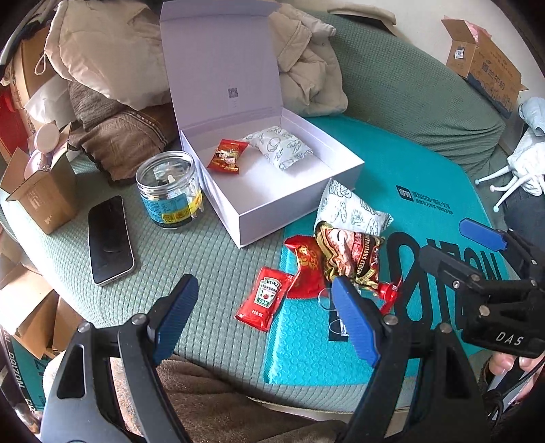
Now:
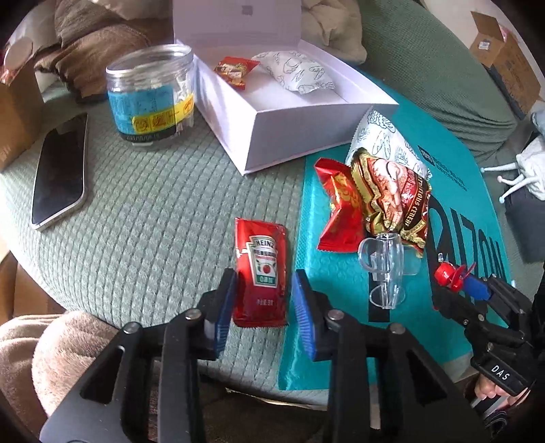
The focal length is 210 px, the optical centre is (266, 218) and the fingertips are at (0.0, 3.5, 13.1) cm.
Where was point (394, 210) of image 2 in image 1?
[345, 265]
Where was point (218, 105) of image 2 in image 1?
[217, 200]
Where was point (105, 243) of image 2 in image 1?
[154, 295]
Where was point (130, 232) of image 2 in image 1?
[170, 288]
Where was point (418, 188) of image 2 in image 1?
[364, 246]
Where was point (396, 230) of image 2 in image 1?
[352, 278]
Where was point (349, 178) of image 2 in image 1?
[310, 247]
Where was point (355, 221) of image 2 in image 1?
[314, 277]
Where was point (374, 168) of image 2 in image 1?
[329, 236]
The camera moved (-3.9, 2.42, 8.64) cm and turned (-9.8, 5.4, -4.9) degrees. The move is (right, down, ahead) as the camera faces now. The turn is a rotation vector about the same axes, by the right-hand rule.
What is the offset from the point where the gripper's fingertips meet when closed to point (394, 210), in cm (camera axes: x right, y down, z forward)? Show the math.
Same point in image 1: (345, 265)
Lens distortion: too large to triangulate
Depth by eye ≈ 14.0 cm
Right of the camera ≈ 9.9 cm
Down from the camera ≈ -0.6 cm
Offset = (right, down, depth) − fingertips = (9.9, -0.6, 14.0) − (0.0, 3.5, 13.1) = (9.9, -4.1, 0.9) cm
Between the fingers? no
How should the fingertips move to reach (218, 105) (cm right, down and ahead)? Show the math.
Same point in image 1: (217, 200)
Lens distortion: too large to triangulate
Depth by eye ≈ 15.3 cm
Right of the camera ≈ -3.9 cm
Down from the camera ≈ -9.4 cm
Offset = (right, down, depth) − fingertips = (-3.9, -9.4, 15.3) − (0.0, 3.5, 13.1) = (-3.9, -12.9, 2.2) cm
Between the fingers? no
